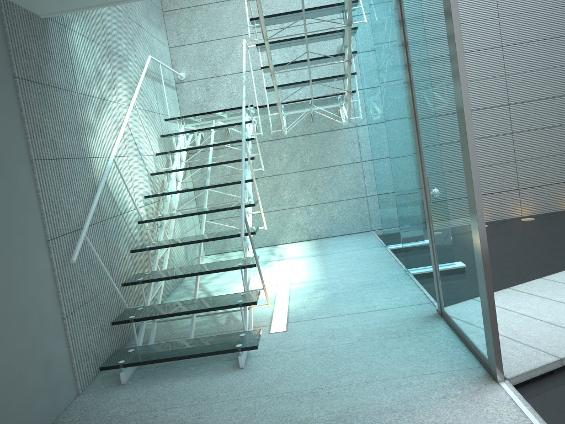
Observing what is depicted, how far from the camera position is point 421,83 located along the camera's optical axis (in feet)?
8.06

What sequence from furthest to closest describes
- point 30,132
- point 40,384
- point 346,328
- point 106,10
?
point 106,10
point 346,328
point 30,132
point 40,384

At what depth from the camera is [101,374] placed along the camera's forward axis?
2.73 meters

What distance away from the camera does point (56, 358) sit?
2358 millimetres

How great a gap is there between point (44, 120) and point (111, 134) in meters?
0.89

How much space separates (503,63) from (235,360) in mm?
4373

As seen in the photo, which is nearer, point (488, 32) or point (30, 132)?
point (30, 132)

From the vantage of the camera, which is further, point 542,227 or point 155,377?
point 542,227

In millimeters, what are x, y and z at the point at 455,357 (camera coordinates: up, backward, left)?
(-750, -2258, -799)

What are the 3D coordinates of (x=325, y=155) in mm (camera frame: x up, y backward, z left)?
(446, -5590, -489)

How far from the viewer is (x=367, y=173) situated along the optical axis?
203 inches

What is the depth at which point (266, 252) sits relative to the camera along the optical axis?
5421 mm

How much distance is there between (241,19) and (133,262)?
321cm

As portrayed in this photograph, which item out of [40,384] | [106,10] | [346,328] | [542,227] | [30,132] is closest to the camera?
[40,384]

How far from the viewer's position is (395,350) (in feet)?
7.97

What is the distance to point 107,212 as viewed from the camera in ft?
10.5

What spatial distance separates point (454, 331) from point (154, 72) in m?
3.65

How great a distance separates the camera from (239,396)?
2212mm

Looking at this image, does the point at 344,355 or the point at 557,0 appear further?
the point at 557,0

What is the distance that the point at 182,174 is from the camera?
4.39 meters

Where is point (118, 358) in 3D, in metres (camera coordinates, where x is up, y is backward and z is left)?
(-0.87, -2.62, 0.88)

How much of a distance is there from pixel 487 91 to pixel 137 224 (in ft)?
12.8

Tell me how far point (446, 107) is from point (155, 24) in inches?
152
